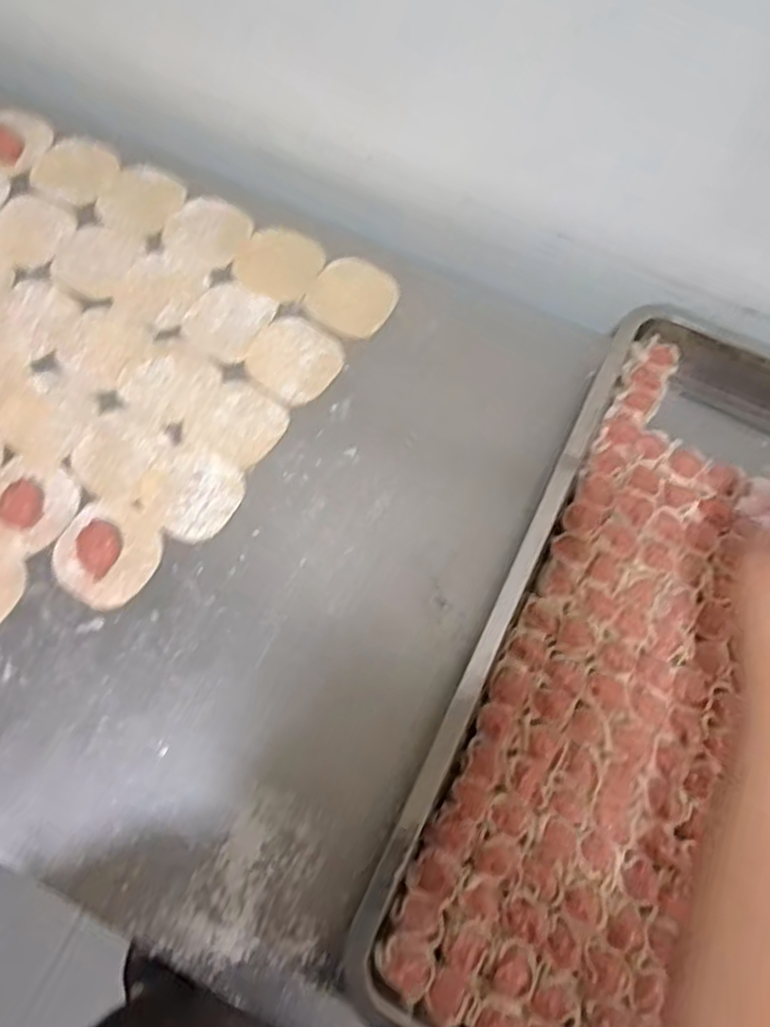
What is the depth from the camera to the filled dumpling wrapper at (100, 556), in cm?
58.8
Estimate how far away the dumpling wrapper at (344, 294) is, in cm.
70.0
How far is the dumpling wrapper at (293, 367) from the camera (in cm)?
67.3
